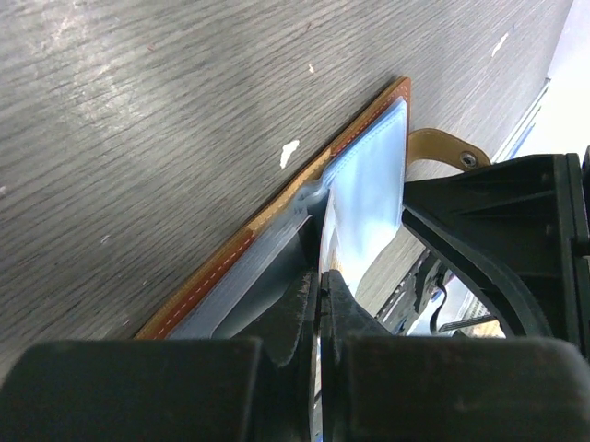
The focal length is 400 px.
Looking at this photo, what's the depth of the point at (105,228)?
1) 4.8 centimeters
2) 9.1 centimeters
2

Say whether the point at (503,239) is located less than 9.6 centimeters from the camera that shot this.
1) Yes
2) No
2

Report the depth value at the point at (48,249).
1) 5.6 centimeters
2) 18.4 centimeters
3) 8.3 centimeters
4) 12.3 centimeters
3

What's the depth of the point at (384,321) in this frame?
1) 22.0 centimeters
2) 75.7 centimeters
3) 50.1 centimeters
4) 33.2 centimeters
4

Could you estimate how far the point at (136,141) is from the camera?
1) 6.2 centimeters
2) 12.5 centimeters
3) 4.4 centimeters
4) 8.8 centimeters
4

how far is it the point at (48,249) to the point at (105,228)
1.2 centimeters

